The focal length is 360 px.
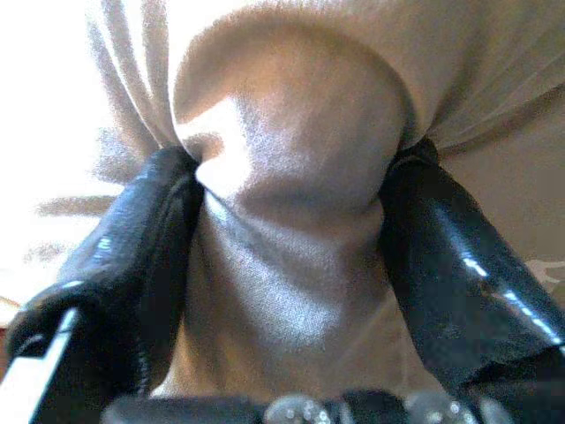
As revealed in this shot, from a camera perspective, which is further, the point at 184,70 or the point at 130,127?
the point at 130,127

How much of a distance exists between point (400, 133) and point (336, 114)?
17mm

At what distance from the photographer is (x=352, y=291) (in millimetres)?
72

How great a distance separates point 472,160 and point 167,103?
8.0 centimetres

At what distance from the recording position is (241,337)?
7.4 centimetres

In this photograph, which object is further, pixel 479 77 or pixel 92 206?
pixel 92 206

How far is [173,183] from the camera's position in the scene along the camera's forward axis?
6.7 centimetres

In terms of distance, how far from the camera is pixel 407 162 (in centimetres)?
7.1

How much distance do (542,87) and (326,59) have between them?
5.1 cm

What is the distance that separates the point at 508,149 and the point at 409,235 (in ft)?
0.162

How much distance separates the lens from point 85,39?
0.276 ft

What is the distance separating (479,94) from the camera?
71mm

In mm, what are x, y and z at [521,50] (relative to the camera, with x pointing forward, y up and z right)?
(65, 29, 45)

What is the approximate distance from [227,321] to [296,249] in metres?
0.023

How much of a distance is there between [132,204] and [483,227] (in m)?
0.060

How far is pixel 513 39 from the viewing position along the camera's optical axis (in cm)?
6.2

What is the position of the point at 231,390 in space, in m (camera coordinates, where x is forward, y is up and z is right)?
(0.079, -0.041, -0.011)

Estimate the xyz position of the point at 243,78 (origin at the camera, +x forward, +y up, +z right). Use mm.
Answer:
(60, 23, -6)

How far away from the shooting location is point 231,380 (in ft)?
0.256

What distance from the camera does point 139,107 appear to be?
0.267 ft

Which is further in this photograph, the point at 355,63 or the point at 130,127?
the point at 130,127
